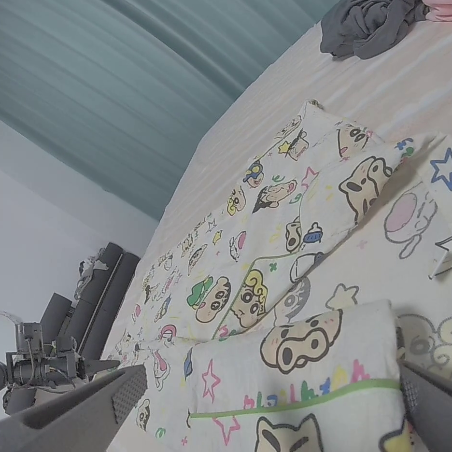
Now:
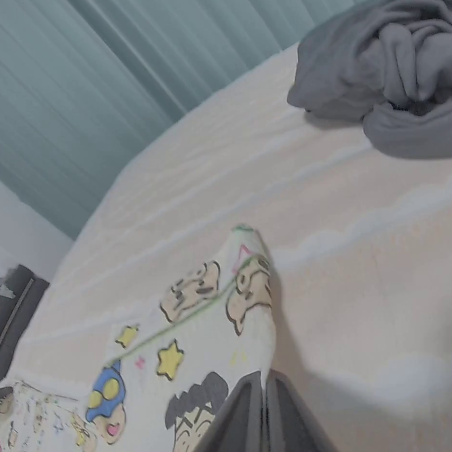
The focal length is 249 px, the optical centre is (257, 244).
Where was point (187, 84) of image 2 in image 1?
[240, 67]
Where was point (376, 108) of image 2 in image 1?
[354, 41]
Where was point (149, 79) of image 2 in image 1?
[208, 67]
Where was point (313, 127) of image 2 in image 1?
[337, 61]
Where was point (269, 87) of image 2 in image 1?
[310, 51]
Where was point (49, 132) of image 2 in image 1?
[126, 127]
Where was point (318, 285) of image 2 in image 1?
[339, 100]
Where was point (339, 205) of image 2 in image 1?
[346, 80]
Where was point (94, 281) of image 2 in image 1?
[216, 179]
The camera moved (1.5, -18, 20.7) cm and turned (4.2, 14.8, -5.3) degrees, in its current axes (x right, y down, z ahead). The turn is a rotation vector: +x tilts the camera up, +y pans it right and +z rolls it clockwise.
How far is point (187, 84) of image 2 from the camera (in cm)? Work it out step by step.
Match in image 1: (240, 67)
Lens distortion: too large to triangulate
Depth ≈ 113.1 cm
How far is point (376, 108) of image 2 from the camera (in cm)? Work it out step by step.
Match in image 1: (354, 41)
Lens distortion: too large to triangulate
Depth ≈ 13.3 cm
